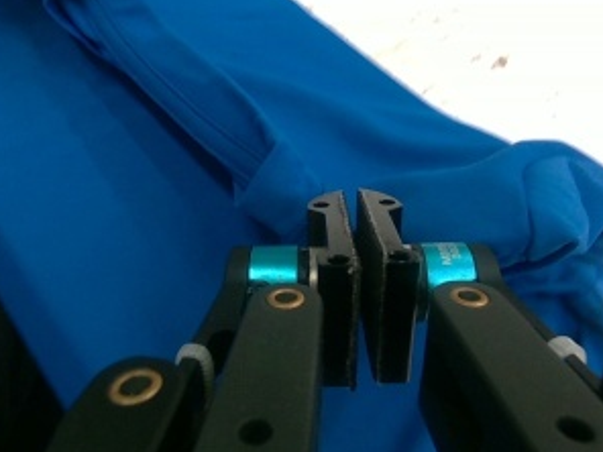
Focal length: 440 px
Let me know whether the spot at pixel [231, 318] is farther from the camera than 5.6 cm. Answer in JSON. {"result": true}
Let me know whether the spot at pixel [200, 62] is farther from the camera than 13 cm. Answer in JSON. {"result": true}
Let me know whether the spot at pixel [292, 341] is farther from the camera than 3.4 cm. Answer in JSON. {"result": true}
Let me know whether the spot at pixel [159, 257] is farther from the camera than 20 cm. Answer in JSON. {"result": false}
Let me know whether the spot at pixel [11, 88] is farther from the camera than 30 cm. Answer in JSON. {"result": false}
Let me know whether the spot at pixel [365, 436] is farther from the camera than 7.1 cm. Answer in JSON. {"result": true}
